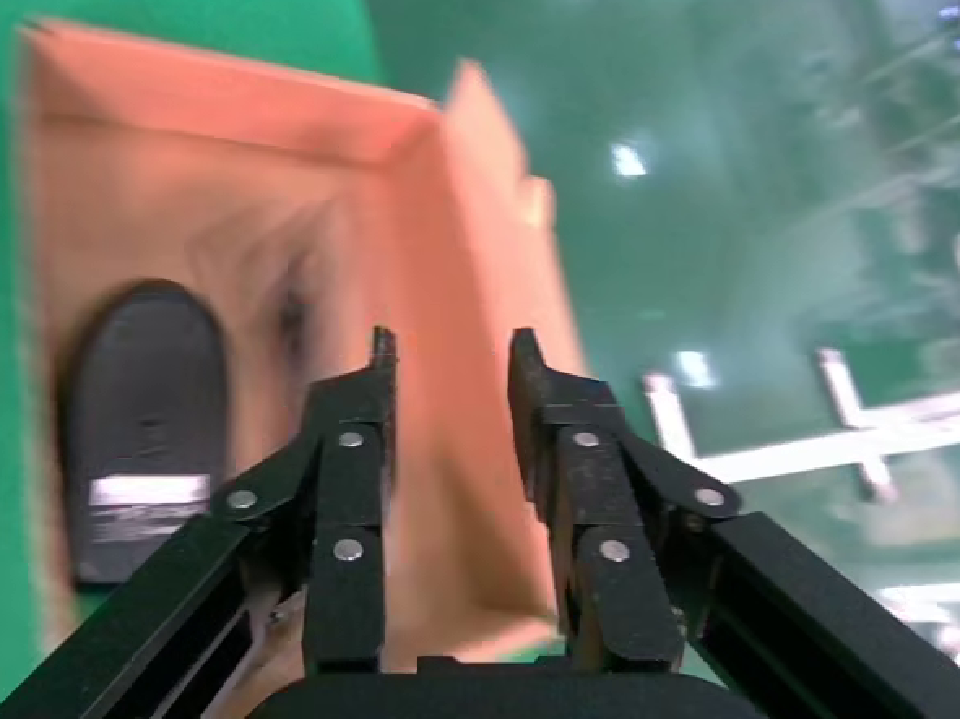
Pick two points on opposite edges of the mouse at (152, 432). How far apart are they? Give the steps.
Actual size ≈ 5.6 cm
Edges: (60, 436), (227, 430)
Apparent size = √((227 - 60)² + (436 - 430)²) = 167 px
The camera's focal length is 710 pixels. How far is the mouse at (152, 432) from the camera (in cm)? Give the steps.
Depth = focal length × actual size / apparent size = 710 × 5.6 / 167 = 23.8 cm
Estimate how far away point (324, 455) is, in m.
0.103
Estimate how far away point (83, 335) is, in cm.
25.1
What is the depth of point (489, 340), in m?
0.306
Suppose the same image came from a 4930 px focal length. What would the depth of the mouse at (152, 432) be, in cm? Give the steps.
Depth = focal length × actual size / apparent size = 4930 × 5.6 / 167 = 165.3 cm
